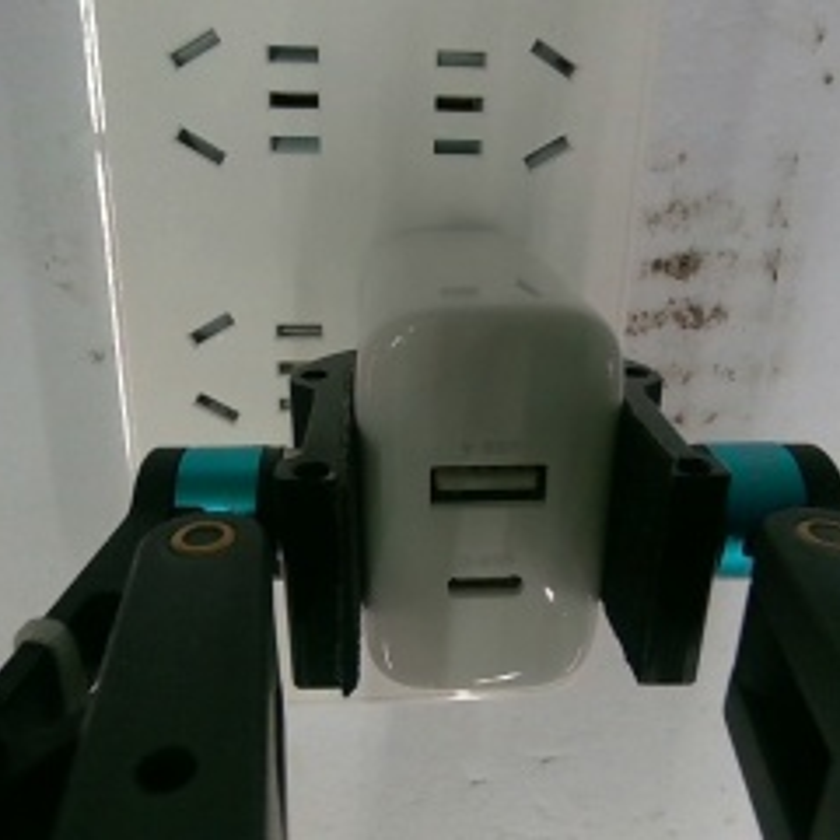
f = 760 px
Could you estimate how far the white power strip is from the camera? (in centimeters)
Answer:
11.6
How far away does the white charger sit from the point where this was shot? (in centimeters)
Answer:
8.9
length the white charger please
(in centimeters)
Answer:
7.0
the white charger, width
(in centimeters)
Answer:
3.1
